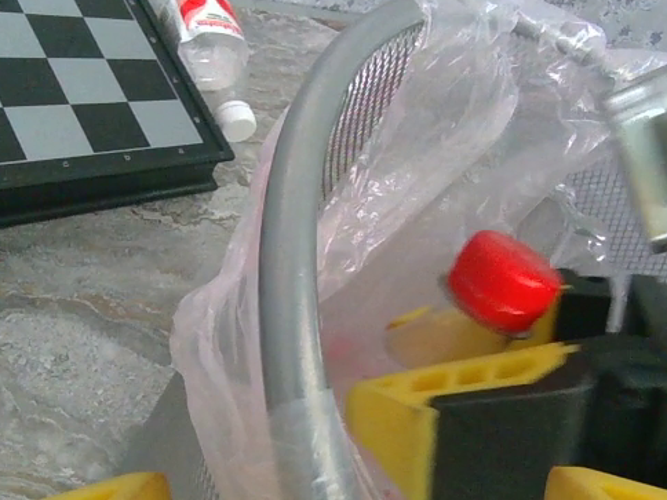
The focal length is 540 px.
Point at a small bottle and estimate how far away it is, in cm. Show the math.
Pixel: (200, 21)
Edge pixels: (181, 59), (240, 28)
Size in pixels = sqrt((240 - 181)^2 + (59 - 28)^2) = 67 px
True size ≈ 5.6 cm
Depth = focal length * true size / size in pixels = 540 * 5.6 / 67 = 45.1 cm
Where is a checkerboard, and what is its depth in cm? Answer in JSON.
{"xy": [47, 102], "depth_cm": 34.5}
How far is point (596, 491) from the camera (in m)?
0.08
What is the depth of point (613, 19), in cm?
59.5
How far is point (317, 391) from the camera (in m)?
0.07
